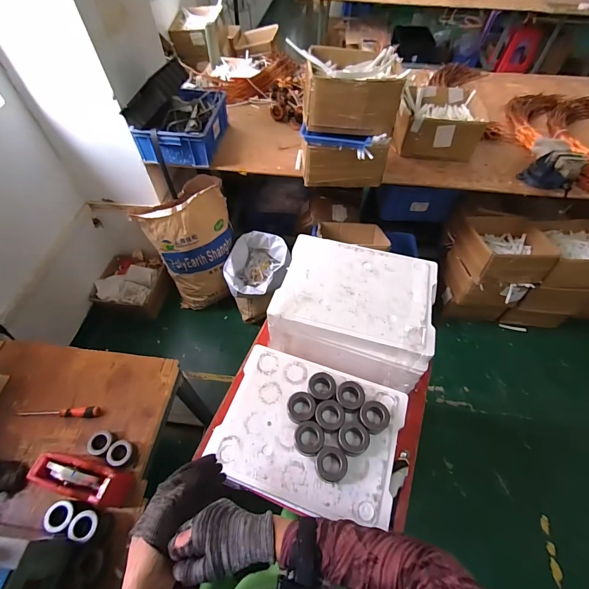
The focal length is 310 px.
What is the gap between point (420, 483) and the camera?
1.327 metres

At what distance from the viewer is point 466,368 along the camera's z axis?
65.43 inches

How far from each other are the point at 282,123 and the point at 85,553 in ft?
5.532

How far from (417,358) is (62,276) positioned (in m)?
1.622

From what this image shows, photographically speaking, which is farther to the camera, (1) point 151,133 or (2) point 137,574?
(1) point 151,133

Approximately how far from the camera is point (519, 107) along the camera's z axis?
5.059ft

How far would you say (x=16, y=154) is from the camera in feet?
4.029

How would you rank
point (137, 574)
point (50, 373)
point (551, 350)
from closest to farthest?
point (137, 574)
point (50, 373)
point (551, 350)

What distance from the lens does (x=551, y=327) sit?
1662 millimetres

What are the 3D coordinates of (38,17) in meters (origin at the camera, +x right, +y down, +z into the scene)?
(-0.932, -1.009, 1.146)

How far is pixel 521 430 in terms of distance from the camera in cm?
137.0

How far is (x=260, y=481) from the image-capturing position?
61.4 cm

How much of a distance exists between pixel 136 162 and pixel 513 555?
2.455 m

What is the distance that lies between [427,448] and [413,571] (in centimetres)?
119.7

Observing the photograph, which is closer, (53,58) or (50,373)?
(50,373)

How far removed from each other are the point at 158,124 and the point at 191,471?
1235mm

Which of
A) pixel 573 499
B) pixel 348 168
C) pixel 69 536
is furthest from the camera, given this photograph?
pixel 573 499

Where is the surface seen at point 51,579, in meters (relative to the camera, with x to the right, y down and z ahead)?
(-0.463, 0.542, 0.597)

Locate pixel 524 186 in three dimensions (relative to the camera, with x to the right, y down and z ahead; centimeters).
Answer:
(92.6, -43.7, 126.7)

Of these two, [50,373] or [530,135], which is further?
[530,135]

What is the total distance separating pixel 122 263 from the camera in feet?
5.973

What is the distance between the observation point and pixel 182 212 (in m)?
1.366

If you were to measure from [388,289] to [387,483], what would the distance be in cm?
41.8
